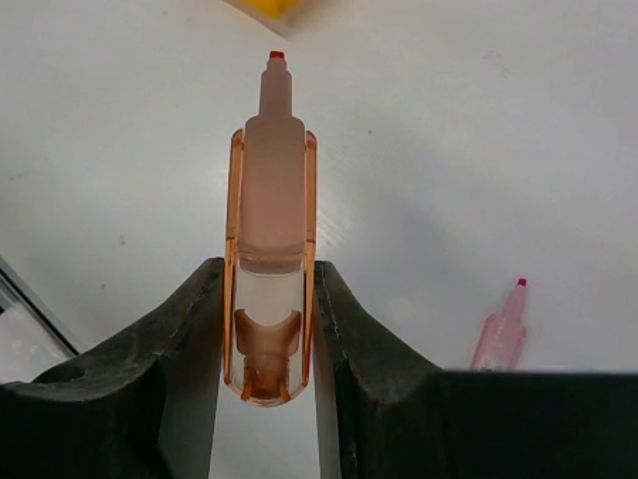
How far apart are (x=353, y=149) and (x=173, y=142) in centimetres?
15.6

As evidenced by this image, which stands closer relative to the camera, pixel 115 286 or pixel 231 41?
pixel 115 286

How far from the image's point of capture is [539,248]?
402 millimetres

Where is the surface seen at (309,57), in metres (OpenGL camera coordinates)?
(-0.008, 0.156, -0.468)

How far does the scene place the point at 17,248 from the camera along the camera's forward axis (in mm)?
474

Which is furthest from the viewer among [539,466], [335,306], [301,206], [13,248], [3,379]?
[13,248]

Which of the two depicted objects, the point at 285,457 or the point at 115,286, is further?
the point at 115,286

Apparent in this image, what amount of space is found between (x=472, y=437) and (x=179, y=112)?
18.85 inches

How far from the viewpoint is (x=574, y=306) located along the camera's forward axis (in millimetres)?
390

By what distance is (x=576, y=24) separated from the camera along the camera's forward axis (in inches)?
17.11

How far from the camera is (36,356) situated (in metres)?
0.439

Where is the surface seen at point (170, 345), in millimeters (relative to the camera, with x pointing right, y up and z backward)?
(-24, -17, -88)

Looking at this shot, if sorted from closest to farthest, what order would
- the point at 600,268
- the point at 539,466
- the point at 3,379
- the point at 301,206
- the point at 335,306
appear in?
the point at 539,466 < the point at 335,306 < the point at 301,206 < the point at 600,268 < the point at 3,379

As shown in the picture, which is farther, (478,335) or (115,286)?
(115,286)

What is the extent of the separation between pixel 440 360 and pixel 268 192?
27.9cm

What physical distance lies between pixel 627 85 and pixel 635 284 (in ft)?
0.488

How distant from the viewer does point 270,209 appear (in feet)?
0.499

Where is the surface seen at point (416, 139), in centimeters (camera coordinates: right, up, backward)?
(7.5, 7.8, -43.5)

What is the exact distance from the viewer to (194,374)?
3.86 inches

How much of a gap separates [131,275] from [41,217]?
107 millimetres

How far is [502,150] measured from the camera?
16.61 inches

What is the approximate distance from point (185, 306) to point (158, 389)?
0.036 m

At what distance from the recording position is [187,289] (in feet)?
0.390
